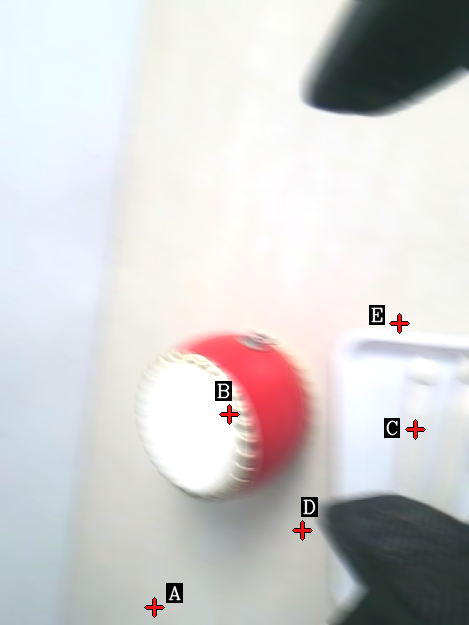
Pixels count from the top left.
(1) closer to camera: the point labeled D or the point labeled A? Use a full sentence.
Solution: Between the point labeled D and the point labeled A, the lens is nearest to the point labeled D.
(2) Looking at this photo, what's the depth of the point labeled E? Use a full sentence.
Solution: The estimated depth of the point labeled E from the camera is 376 mm.
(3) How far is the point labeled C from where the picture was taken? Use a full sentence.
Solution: The range from the camera to the point labeled C is 376 mm.
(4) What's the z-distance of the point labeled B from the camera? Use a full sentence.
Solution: Along the camera's viewing axis, the point labeled B is 363 mm out.
